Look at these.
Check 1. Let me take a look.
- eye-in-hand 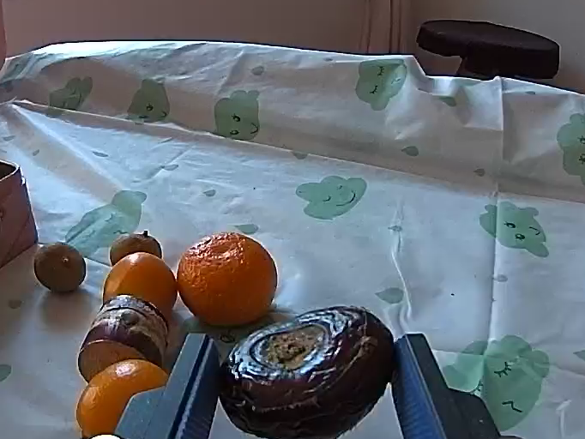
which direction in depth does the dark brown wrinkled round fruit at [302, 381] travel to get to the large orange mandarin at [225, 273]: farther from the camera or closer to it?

farther

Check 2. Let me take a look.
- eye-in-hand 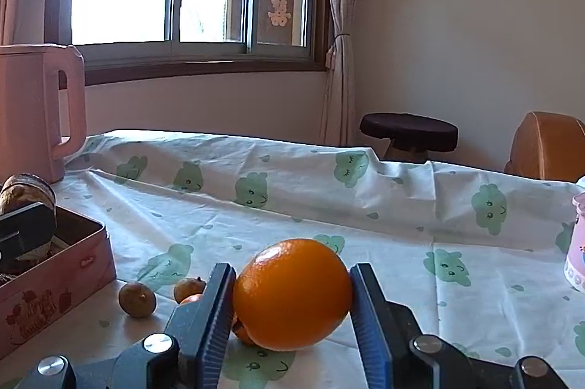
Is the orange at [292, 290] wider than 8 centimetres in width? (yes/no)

no

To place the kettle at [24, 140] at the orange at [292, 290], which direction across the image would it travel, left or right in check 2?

right

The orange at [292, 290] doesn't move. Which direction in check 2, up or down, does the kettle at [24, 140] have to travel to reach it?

down

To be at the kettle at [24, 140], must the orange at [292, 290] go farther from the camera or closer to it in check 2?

farther

